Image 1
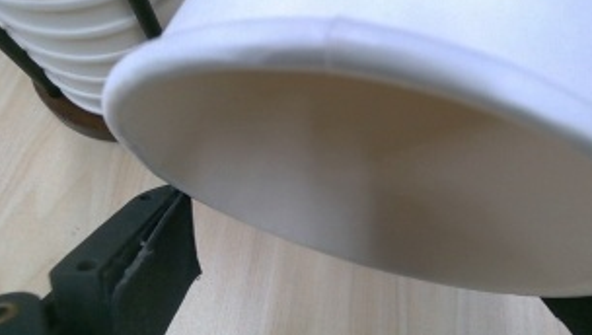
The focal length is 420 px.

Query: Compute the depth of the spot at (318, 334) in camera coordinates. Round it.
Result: 0.18 m
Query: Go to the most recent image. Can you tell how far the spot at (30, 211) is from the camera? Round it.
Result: 0.20 m
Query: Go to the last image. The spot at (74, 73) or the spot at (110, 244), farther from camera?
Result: The spot at (74, 73)
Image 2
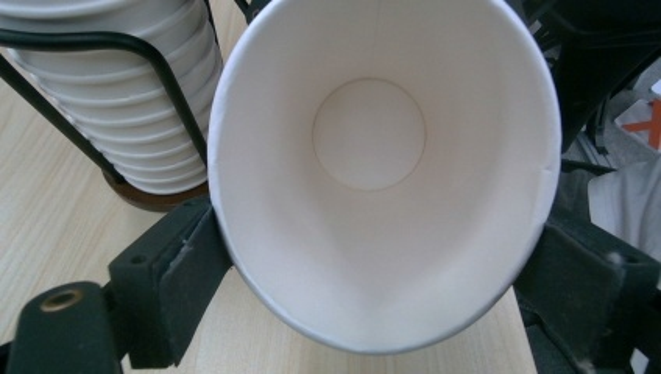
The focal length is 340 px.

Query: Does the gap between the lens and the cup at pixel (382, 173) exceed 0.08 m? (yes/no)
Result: Yes
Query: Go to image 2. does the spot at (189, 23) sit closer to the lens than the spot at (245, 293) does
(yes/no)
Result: Yes
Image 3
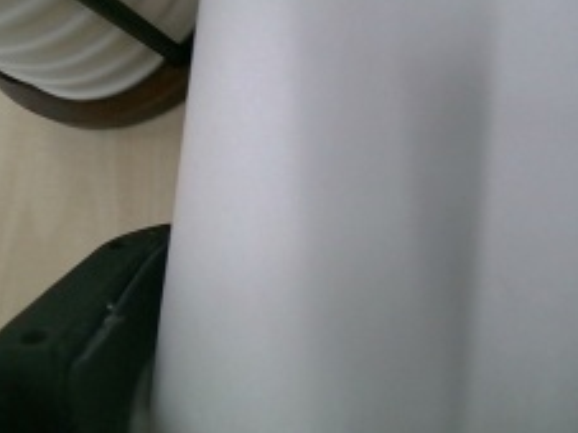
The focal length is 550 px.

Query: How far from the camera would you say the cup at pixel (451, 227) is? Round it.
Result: 0.05 m
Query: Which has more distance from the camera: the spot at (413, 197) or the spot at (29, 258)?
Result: The spot at (29, 258)
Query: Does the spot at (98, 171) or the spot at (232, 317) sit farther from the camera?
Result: The spot at (98, 171)
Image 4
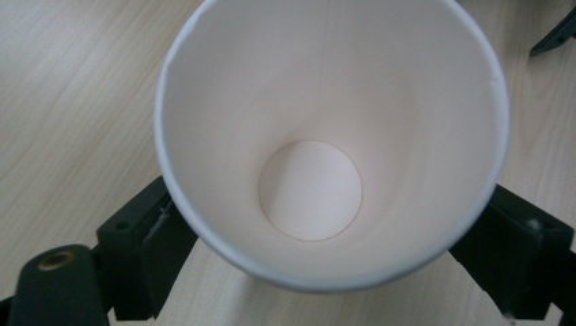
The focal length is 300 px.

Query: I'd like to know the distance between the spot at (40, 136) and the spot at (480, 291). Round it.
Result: 0.28 m
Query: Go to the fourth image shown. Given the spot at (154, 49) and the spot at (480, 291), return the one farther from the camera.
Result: The spot at (154, 49)
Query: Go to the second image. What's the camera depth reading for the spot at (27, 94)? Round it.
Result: 0.15 m
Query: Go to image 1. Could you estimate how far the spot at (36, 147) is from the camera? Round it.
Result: 0.21 m
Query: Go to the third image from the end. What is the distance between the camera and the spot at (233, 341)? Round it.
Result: 0.19 m
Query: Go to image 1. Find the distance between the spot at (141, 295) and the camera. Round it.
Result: 0.07 m
